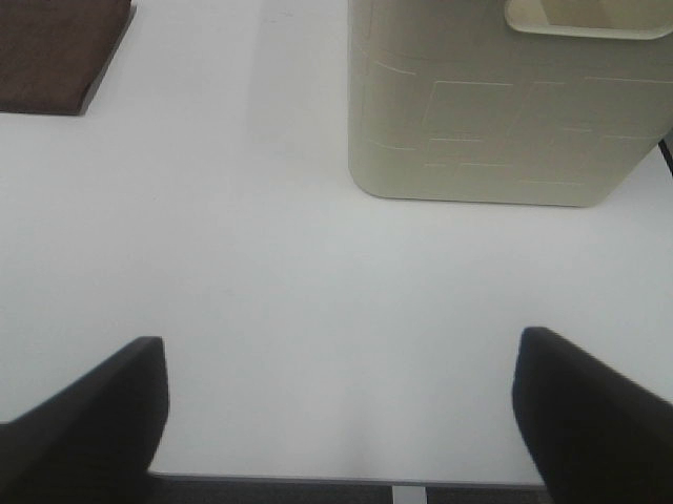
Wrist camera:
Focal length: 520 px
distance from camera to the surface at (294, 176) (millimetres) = 432
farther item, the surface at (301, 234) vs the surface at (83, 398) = surface at (301, 234)
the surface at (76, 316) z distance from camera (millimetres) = 354
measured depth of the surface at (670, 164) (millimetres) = 464
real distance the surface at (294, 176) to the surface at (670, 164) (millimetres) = 328
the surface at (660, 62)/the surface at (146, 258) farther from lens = surface at (146, 258)
